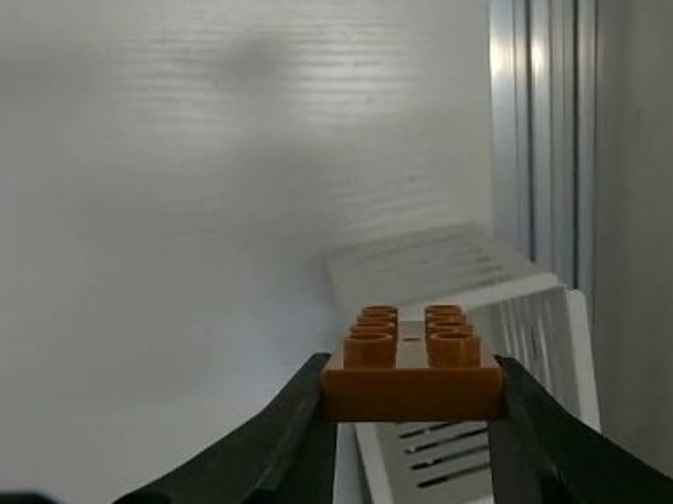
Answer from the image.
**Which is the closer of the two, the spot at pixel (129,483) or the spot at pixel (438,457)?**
the spot at pixel (438,457)

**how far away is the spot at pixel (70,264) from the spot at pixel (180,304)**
~5 centimetres

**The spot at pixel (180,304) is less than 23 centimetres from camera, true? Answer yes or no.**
no

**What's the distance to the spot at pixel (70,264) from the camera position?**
~31 centimetres

